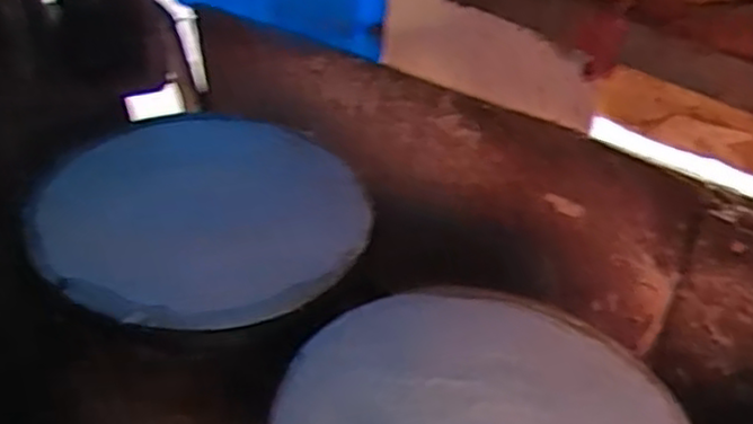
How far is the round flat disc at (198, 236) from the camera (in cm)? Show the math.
Endpoints: (24, 223), (372, 223)
Physical span ≈ 38.8 cm
Span in pixels = 372 - 24 = 348 px
Focal length ≈ 800 px
Distance = focal length × physical span / span in pixels = 800 × 38.8 / 348 = 89.2 cm
